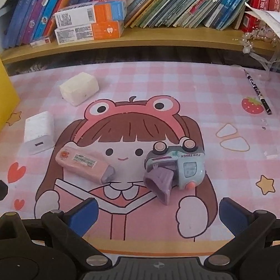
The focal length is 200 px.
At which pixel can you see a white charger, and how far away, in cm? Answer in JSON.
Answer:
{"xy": [38, 132], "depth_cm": 25.5}

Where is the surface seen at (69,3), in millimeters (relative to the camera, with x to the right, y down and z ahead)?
(-168, -312, 380)

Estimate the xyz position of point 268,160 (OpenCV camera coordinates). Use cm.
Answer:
(16.1, 2.4, 22.4)

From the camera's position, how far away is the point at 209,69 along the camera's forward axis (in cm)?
36.0

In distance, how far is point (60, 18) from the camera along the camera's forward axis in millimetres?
357

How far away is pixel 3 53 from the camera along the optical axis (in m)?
0.463

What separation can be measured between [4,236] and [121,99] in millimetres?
276

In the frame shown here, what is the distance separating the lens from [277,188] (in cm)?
19.8

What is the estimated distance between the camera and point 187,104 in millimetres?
299

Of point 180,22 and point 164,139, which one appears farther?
point 180,22

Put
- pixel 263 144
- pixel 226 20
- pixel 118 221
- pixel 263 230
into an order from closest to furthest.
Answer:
pixel 263 230
pixel 118 221
pixel 263 144
pixel 226 20

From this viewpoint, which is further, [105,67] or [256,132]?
[105,67]

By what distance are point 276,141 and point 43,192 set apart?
1.016 ft

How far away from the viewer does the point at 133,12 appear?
1.281 ft

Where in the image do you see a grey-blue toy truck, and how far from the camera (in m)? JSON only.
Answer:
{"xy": [177, 169], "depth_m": 0.189}

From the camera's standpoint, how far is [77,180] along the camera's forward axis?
0.763 feet

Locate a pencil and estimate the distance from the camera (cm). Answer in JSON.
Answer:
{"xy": [257, 91], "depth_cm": 30.5}

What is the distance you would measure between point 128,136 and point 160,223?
0.119 m

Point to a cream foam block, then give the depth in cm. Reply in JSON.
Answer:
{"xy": [78, 91], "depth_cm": 30.8}

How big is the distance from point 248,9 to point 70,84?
404mm

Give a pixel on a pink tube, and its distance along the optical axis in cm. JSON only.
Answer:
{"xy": [85, 166], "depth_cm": 22.5}

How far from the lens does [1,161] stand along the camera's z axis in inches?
10.38

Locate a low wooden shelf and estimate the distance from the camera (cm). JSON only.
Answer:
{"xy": [136, 35], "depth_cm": 39.5}
